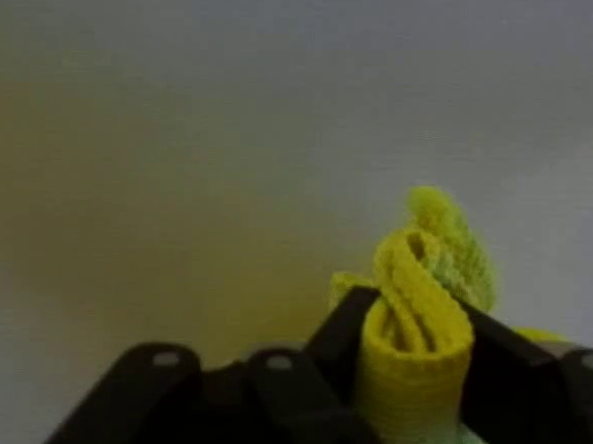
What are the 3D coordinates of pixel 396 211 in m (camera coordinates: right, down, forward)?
(0.032, -0.003, 0.246)

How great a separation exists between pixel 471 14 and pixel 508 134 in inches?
1.60

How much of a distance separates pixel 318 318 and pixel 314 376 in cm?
14.0

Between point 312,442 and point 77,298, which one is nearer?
point 312,442

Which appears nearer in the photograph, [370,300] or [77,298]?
[370,300]

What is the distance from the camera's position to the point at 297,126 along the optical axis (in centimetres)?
23.0

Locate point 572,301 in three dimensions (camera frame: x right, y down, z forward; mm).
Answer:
(97, 28, 269)

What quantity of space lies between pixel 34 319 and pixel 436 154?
14.3 centimetres

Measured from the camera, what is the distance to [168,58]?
0.712ft

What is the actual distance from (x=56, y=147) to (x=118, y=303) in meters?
0.06

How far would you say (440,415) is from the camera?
0.471ft

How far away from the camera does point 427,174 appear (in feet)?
0.79

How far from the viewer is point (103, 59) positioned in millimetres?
215

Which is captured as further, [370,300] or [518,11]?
[518,11]

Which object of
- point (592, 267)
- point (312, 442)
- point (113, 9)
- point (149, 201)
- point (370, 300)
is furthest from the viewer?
point (592, 267)

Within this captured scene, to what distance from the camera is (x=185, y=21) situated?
8.39 inches

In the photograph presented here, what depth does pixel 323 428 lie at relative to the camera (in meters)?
0.10

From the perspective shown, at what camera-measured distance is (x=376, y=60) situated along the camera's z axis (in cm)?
22.4

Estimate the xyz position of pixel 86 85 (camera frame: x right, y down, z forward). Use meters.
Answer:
(-0.062, -0.040, 0.217)

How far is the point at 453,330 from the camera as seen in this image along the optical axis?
0.14 metres

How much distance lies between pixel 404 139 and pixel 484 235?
0.05 m

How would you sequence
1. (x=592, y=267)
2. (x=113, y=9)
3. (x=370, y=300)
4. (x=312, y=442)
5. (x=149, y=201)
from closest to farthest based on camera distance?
(x=312, y=442) < (x=370, y=300) < (x=113, y=9) < (x=149, y=201) < (x=592, y=267)

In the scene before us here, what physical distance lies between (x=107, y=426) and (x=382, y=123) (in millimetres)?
150
